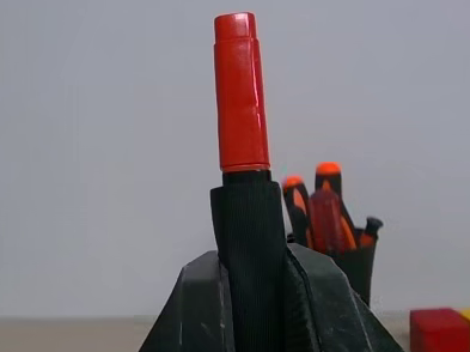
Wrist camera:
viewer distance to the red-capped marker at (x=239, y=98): 98 millimetres
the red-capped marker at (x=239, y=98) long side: 34 millimetres
